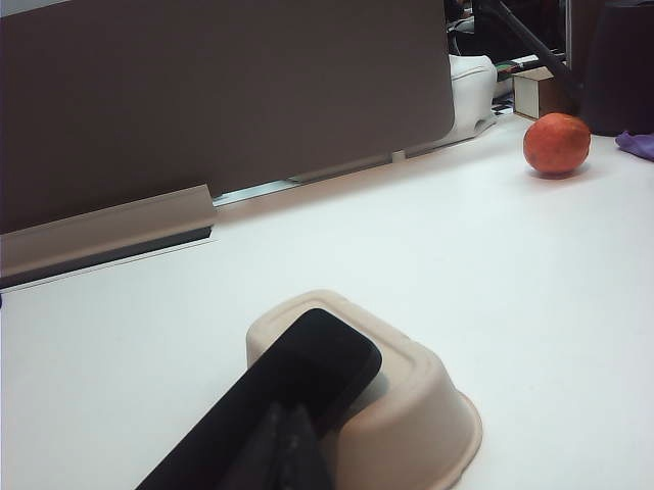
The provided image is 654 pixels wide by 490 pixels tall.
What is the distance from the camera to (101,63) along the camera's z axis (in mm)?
684

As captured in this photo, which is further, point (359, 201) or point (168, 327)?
point (359, 201)

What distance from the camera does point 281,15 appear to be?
0.692 metres

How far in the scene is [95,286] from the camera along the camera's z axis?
0.617 m

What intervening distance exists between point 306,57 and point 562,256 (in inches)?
19.14

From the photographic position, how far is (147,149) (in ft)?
2.456

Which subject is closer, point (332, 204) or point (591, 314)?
point (591, 314)

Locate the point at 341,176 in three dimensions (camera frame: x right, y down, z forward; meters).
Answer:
(0.016, -0.122, 0.839)

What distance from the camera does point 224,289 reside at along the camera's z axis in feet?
1.753

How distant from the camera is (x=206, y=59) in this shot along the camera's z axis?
2.307 ft

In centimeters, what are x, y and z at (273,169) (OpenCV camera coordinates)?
(-10.2, -12.7, 79.7)

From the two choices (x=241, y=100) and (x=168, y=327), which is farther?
(x=241, y=100)

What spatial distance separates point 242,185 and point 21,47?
0.366 meters

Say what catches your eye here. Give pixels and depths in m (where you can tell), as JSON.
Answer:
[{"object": "orange", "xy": [556, 144], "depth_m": 0.601}, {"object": "phone", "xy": [276, 403]}, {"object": "upturned beige bowl", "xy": [410, 407], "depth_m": 0.257}]

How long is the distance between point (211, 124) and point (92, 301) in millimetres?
329

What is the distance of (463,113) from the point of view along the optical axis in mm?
864

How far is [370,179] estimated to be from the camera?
0.786m

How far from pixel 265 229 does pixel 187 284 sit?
0.155 metres
